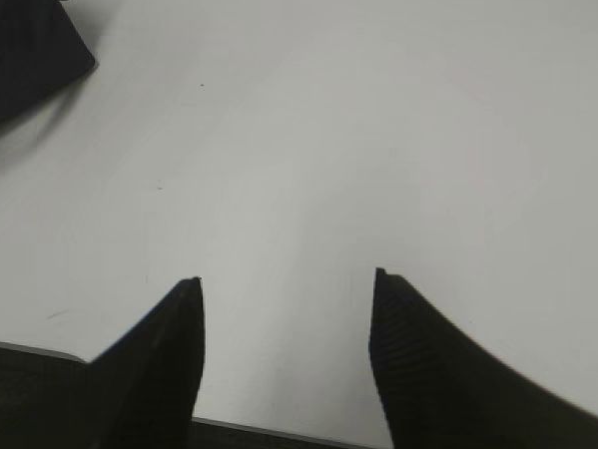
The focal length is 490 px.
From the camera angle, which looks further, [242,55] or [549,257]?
[242,55]

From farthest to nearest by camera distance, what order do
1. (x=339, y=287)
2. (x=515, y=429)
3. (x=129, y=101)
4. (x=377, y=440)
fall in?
(x=129, y=101), (x=339, y=287), (x=377, y=440), (x=515, y=429)

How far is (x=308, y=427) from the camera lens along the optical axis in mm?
309

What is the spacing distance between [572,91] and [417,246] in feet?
0.83

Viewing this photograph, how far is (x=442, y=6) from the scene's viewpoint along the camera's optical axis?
55.3cm

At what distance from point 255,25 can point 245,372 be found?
370mm

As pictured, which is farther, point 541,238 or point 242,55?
point 242,55

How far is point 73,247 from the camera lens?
370 millimetres

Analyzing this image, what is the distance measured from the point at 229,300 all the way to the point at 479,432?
29.9cm

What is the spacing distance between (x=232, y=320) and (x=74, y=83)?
0.29 metres

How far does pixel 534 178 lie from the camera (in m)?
0.42

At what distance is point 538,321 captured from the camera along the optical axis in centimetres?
35.2

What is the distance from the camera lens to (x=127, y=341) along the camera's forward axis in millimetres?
88

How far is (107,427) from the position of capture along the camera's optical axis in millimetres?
64

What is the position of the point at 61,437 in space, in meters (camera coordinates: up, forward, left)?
(-0.026, 0.061, 0.029)

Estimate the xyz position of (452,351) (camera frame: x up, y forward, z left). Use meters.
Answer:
(-0.022, 0.085, -0.026)

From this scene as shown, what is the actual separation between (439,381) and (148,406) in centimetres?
4.5

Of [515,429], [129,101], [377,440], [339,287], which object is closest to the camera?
[515,429]

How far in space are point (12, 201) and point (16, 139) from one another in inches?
2.68

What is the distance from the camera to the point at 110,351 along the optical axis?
0.09 m

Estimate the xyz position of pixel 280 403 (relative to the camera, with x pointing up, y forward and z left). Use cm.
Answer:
(-11.3, 31.5, 1.2)

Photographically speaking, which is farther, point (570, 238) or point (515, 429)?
point (570, 238)

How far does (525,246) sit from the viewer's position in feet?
1.26
